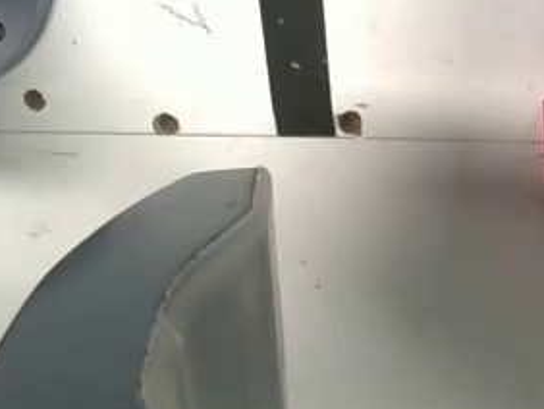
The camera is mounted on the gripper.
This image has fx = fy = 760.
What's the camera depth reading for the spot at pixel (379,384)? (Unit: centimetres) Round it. 30
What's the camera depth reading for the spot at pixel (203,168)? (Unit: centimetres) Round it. 27
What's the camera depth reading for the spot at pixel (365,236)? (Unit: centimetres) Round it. 27
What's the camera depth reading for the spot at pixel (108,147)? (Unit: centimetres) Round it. 28
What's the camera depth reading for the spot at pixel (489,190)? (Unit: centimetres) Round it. 24
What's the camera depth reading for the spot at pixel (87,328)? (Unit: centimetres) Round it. 8
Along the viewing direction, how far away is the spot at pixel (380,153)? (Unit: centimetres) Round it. 25
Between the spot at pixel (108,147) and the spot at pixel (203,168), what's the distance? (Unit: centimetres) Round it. 4
